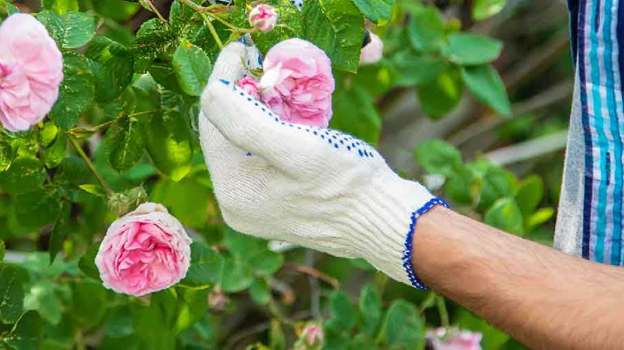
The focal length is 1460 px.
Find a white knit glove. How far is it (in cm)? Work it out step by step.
Pixel: (304, 180)
Edge pixels: (201, 109), (422, 287)
Span in pixels = √((422 − 201)² + (287 − 109)²) = 284 px
True span ≈ 19.7 cm
Depth = focal length × true span / span in pixels = 1460 × 19.7 / 284 = 101.3 cm
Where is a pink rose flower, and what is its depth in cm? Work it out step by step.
Pixel: (18, 72)
Edge pixels: (14, 131), (23, 14)
Span in pixels = √((23 − 14)² + (131 − 14)²) = 117 px
True span ≈ 6.8 cm
Depth = focal length × true span / span in pixels = 1460 × 6.8 / 117 = 84.9 cm
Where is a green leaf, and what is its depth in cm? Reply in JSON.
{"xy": [333, 27], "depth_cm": 96.9}
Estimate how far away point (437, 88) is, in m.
1.410
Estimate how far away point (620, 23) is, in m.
1.013
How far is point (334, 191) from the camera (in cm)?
100.2
